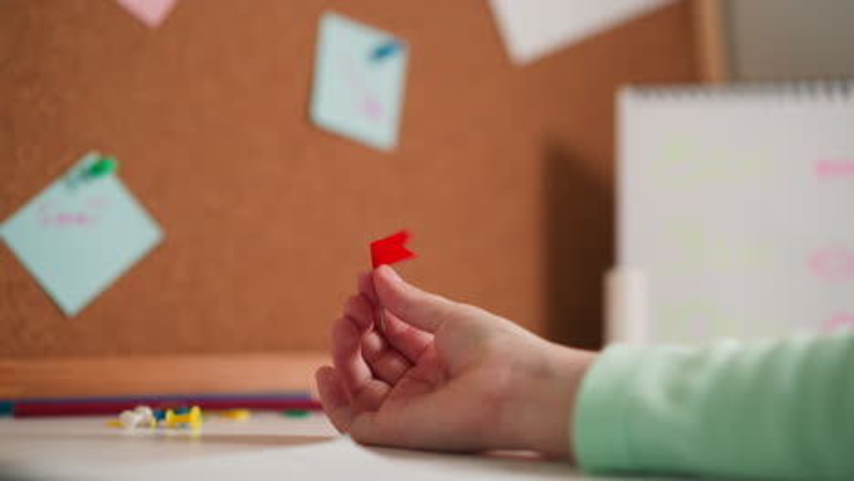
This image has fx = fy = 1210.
Estimate the depth separation of the light blue sticky note at x=358, y=81 relative to the pushpin at x=389, y=257. Along the optical axis, the light blue sticky note at x=358, y=81 is offset behind the pushpin at x=389, y=257 by 26.0 centimeters.
is the spot at x=827, y=11 closer than 160 centimeters to the camera
True or false? True
camera distance: the spot at x=761, y=104 less than the spot at x=22, y=367? True or false? False
